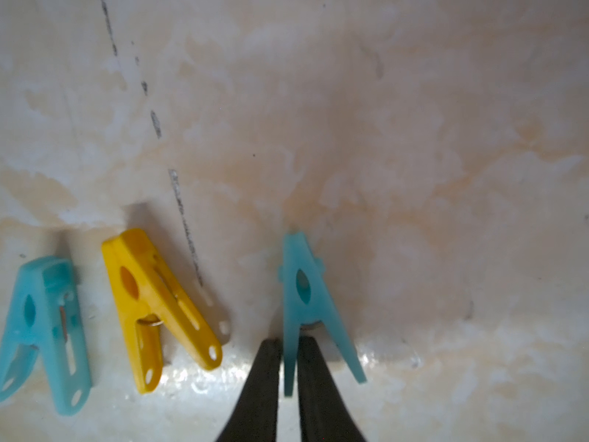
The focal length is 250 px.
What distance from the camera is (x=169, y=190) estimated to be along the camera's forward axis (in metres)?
0.089

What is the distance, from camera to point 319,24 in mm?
83

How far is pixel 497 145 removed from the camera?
89 millimetres

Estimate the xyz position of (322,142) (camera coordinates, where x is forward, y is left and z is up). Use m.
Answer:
(0.088, -0.010, 0.026)

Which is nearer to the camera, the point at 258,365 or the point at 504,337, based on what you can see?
the point at 258,365

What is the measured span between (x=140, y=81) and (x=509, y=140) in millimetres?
130

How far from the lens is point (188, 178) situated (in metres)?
0.089

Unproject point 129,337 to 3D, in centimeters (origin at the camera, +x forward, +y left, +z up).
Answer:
(8.6, 5.9, -3.9)

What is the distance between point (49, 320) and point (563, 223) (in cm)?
18.7

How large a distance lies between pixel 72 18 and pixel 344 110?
0.098 metres

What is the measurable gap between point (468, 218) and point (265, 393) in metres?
0.087

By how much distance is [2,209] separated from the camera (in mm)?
89

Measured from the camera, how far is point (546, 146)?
8.9 cm

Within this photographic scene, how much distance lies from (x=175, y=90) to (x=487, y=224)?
120 millimetres

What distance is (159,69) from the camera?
3.29 inches

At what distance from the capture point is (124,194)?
0.089 metres

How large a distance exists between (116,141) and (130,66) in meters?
0.025

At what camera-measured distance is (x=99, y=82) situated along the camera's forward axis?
84mm

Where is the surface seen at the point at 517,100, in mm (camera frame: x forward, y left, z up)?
(87, -75, 38)
